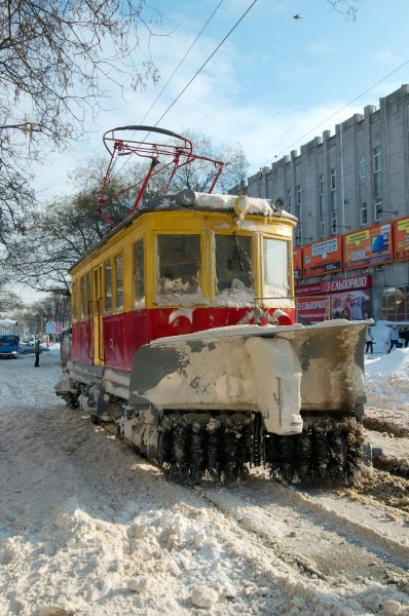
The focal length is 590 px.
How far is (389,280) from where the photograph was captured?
3041 centimetres

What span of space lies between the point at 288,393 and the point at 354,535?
46.9 inches

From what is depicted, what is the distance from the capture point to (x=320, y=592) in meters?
3.34

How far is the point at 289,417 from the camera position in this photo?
4.87 meters

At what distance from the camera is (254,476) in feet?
19.5

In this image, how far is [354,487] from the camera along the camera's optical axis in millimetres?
5570

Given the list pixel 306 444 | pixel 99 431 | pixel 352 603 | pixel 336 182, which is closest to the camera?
pixel 352 603

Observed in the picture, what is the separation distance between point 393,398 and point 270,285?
5657 mm

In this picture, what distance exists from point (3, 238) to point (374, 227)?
2409cm

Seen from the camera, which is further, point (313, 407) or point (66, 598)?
point (313, 407)

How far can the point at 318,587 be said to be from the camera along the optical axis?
340 centimetres

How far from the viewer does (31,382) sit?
65.5 feet

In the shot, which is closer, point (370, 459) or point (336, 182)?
point (370, 459)

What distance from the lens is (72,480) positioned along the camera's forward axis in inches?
234

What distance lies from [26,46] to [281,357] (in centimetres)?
411

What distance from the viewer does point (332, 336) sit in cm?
531

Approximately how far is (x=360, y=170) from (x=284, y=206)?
100 ft

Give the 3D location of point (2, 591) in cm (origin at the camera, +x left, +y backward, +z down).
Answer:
(120, -350, 169)

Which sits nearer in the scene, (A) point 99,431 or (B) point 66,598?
(B) point 66,598

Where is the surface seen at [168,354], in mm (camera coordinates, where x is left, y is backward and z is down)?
(342, -5508, 438)

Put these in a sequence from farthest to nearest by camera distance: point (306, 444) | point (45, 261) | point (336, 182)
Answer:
point (336, 182)
point (45, 261)
point (306, 444)

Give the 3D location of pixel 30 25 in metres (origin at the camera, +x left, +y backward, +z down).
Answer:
(1.70, -5.72, -2.76)

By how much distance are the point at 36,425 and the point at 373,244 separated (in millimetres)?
24139
